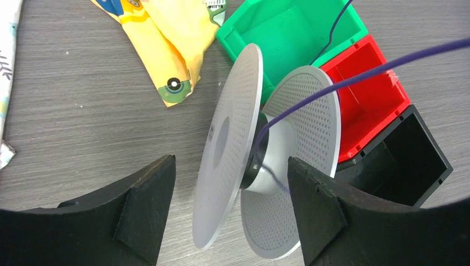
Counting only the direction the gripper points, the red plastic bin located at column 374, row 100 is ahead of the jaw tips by 21 centimetres.
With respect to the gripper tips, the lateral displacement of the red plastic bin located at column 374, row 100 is 23 centimetres to the right.
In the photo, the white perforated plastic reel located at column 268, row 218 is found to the right of the gripper.
